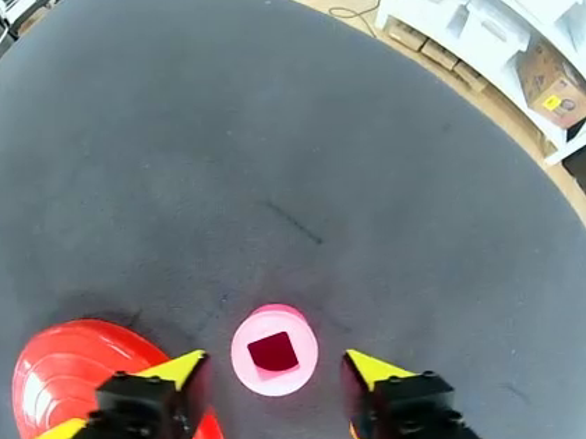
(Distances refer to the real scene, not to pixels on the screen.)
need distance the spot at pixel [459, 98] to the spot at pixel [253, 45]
173 mm

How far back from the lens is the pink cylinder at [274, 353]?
102 mm

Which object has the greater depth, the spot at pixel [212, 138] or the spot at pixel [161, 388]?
the spot at pixel [212, 138]

